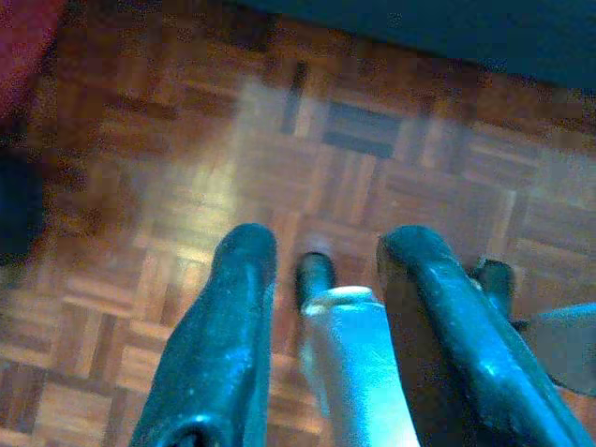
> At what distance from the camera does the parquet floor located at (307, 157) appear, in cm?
Approximately 65.9 centimeters.
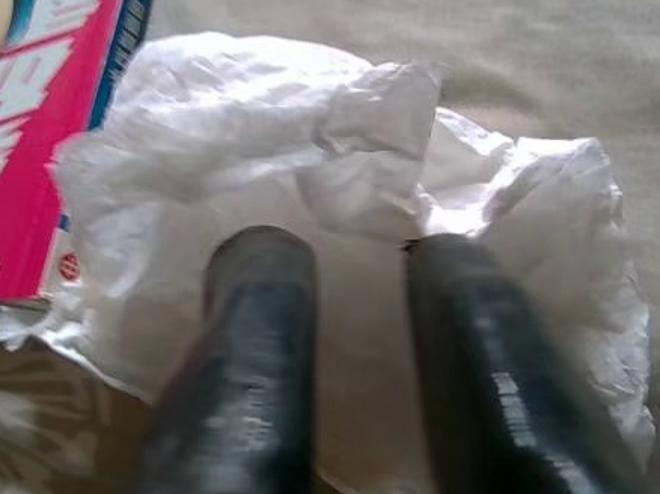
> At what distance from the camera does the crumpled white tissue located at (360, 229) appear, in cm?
Approximately 10.6 centimeters.
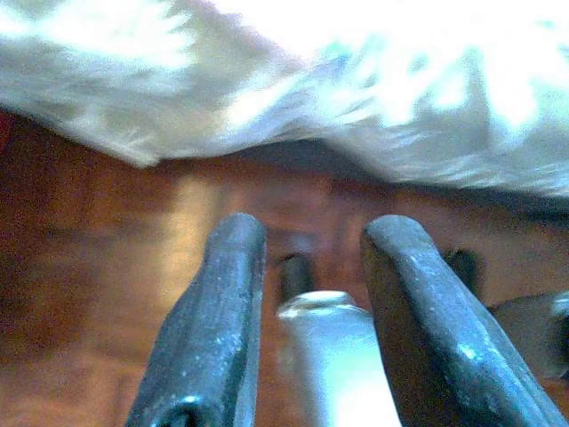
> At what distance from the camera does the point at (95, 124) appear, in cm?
Approximately 39.4 centimeters.
